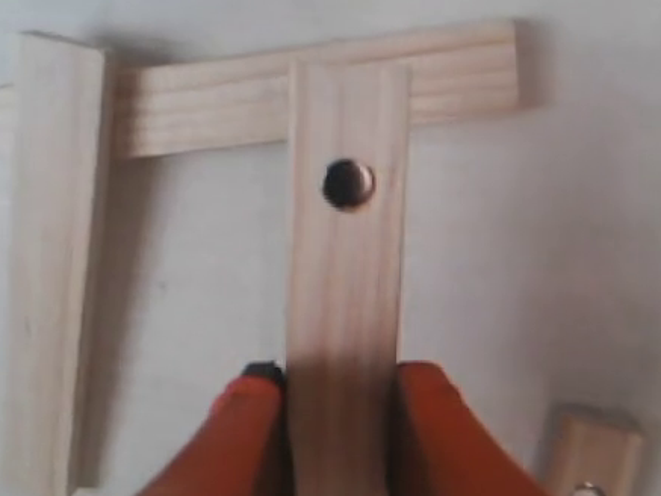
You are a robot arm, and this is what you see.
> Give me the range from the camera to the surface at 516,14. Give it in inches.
5.7 inches
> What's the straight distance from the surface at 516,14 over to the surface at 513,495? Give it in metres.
0.102 metres
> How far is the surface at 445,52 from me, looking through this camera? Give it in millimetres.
147 millimetres
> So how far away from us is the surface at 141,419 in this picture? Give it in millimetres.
182 millimetres
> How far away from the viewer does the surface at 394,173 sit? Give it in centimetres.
10.0 centimetres
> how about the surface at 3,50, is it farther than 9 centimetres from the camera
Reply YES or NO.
YES
